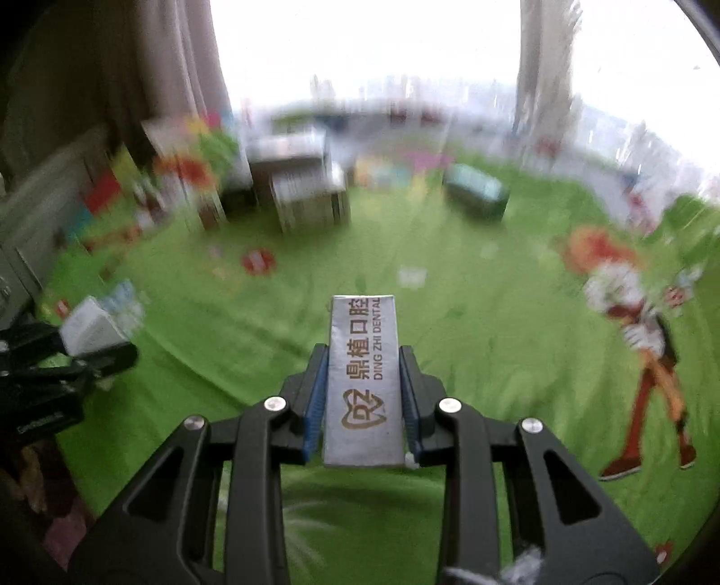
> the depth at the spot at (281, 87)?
49.0 centimetres
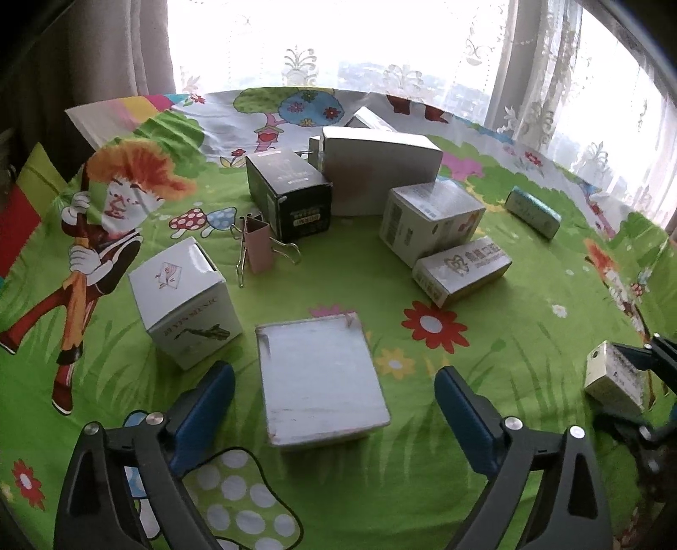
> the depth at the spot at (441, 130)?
32.6 centimetres
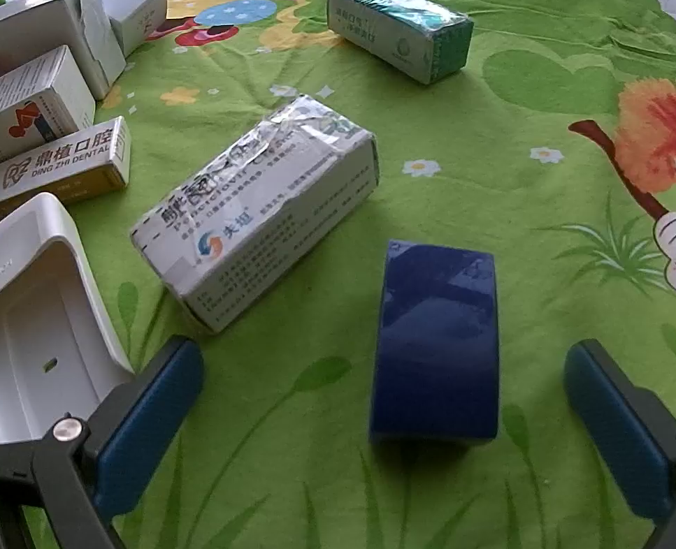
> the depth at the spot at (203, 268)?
10.7 centimetres
